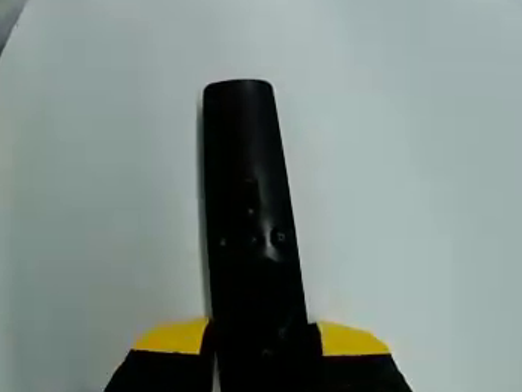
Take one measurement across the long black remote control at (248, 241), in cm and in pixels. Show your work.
True span: about 3.5 cm
Edges: (207, 246), (295, 236)
Span in pixels = sqrt((295 - 207)^2 + (246 - 236)^2) = 89 px
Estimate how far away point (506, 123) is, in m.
0.169
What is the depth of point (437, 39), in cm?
20.2
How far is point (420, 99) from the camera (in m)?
0.175
